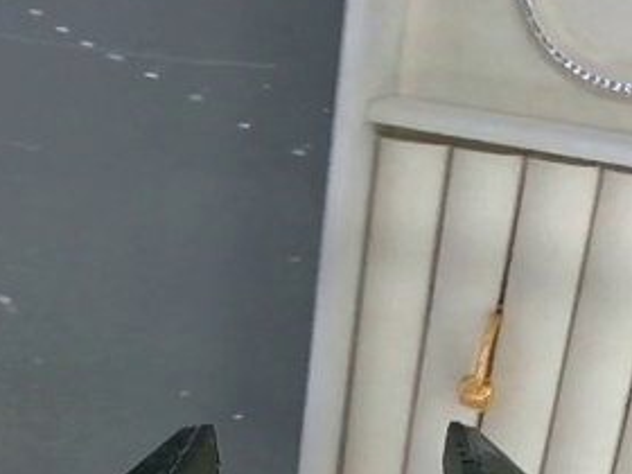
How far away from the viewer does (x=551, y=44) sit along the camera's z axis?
7.45 inches

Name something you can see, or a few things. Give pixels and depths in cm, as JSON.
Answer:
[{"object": "beige tray", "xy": [350, 244], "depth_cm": 19.6}]

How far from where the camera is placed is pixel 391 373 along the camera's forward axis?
0.662ft

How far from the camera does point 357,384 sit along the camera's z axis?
0.205m

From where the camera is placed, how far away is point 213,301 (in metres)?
0.231

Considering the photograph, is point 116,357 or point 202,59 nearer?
point 202,59

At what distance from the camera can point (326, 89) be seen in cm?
21.2

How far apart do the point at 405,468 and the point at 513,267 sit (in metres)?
0.055

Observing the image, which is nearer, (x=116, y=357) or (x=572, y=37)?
(x=572, y=37)

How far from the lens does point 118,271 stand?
24.0 cm

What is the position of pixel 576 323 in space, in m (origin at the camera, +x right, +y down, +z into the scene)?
(0.056, 0.019, 0.187)

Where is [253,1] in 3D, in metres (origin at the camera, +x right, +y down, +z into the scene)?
(-0.015, -0.055, 0.215)

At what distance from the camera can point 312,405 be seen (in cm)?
19.5

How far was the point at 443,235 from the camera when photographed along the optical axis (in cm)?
19.4

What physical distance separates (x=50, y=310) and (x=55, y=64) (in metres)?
0.067

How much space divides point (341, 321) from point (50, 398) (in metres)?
0.104

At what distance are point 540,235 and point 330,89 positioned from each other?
6.1 cm

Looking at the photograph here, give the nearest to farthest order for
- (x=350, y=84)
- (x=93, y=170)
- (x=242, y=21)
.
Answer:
1. (x=350, y=84)
2. (x=242, y=21)
3. (x=93, y=170)
